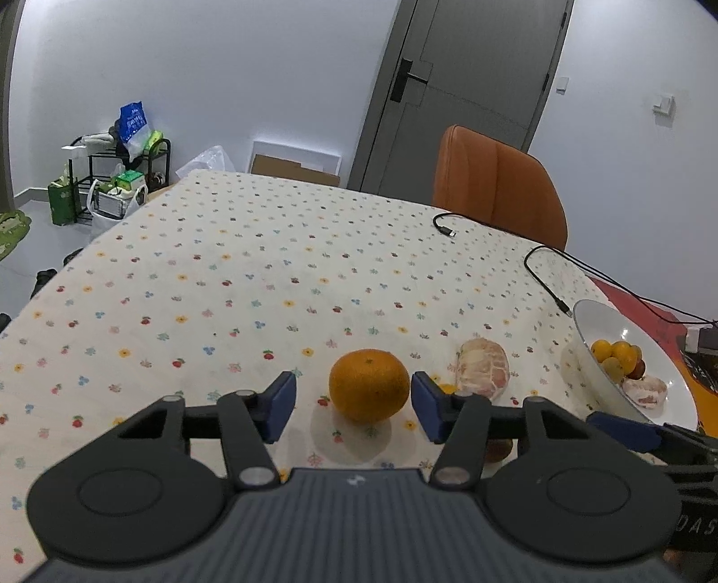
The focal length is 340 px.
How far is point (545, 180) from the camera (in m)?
0.726
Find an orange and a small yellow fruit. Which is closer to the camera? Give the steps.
Orange: at (367, 381), depth ≈ 16.4 cm
Small yellow fruit: at (601, 347), depth ≈ 27.4 cm
Depths: 16.4 < 27.4
Closer to the camera: orange
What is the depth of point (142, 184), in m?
1.298
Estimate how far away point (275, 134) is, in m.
1.509
